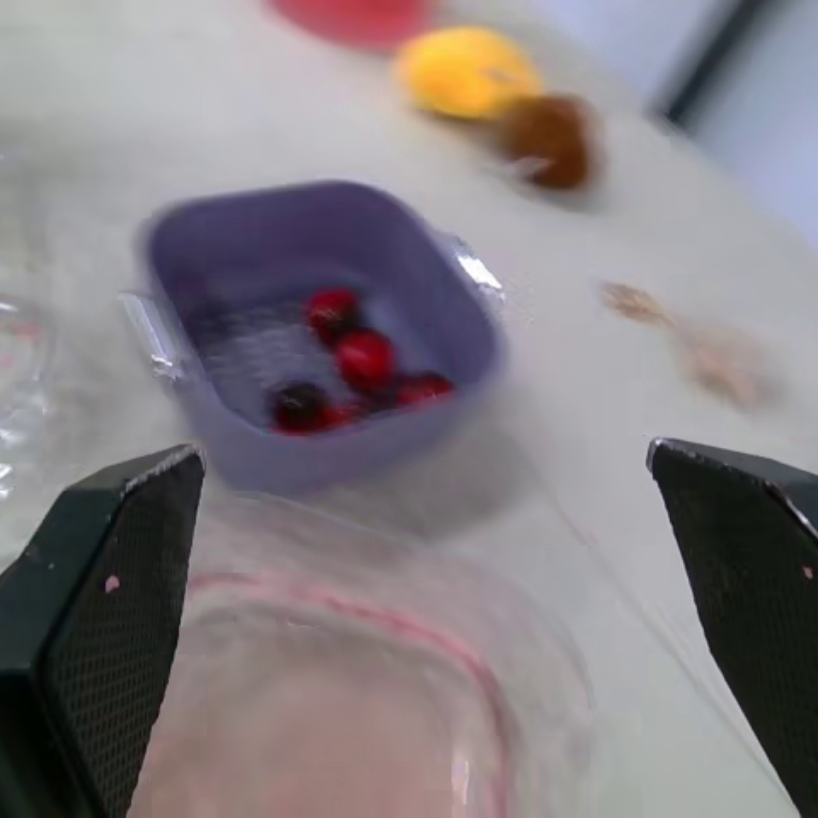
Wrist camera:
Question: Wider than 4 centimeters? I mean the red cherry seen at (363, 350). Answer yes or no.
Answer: no

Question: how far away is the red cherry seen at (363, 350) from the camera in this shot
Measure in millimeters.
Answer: 336 millimeters

